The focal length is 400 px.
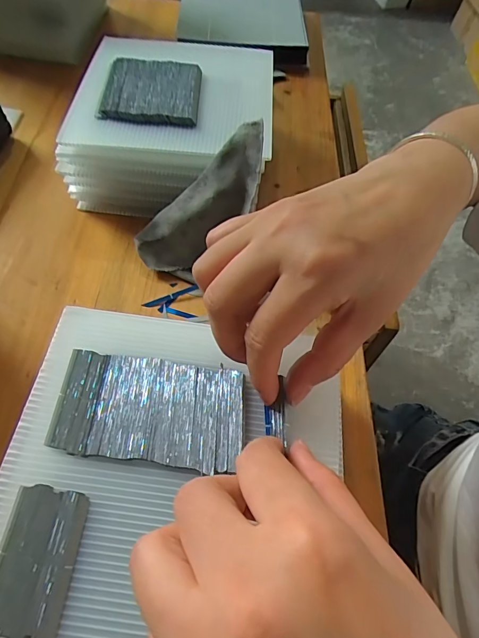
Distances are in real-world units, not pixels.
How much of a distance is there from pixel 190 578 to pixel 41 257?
0.283m

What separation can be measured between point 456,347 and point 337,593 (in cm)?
124.2

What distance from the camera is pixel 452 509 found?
30.5 centimetres

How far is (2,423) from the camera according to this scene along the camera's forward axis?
0.831 ft

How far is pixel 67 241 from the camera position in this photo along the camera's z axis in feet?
1.099

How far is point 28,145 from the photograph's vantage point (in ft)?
1.291

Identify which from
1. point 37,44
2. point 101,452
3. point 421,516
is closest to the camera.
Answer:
point 101,452

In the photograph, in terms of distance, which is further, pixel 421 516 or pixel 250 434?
pixel 421 516

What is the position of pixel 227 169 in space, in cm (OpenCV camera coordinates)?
(-0.9, -10.8, 28.7)

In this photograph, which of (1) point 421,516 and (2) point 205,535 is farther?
(1) point 421,516

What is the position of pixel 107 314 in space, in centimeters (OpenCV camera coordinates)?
(-7.8, -0.3, 23.5)

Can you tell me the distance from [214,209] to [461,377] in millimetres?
1097

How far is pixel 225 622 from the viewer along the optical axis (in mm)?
105

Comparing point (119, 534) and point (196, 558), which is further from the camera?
point (119, 534)

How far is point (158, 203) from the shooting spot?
0.341 metres

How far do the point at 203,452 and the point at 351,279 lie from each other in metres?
0.107

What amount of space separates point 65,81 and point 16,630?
497mm

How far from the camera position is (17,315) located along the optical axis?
295mm

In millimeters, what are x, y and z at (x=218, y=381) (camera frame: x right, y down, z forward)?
(-11, 33, 212)

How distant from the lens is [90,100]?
0.316 metres

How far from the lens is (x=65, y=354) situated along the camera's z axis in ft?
0.723

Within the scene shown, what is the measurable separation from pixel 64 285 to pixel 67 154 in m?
0.100

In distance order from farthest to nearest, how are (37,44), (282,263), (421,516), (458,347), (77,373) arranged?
1. (458,347)
2. (37,44)
3. (421,516)
4. (77,373)
5. (282,263)
